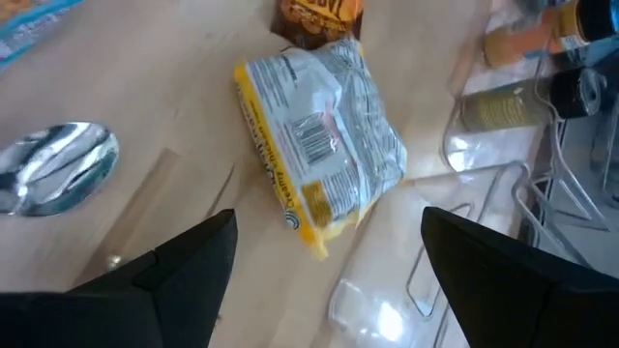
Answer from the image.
Within the frame, could more equal-width items be lined up side by side to the left of the black lid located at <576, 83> than to its right?
=> yes
Would lifting the black lid straight up in the picture leave it on the left side of the image?
=> no
Could a hand that only just wraps around the black lid manage to wrap around the packet located at <330, 145>?
=> no
Pulling a blind down over this picture from the top, which disappears first: the packet located at <330, 145> or the black lid?
=> the black lid
Comparing the black lid with the packet located at <330, 145>, is it an error to call the black lid the smaller one?
=> no
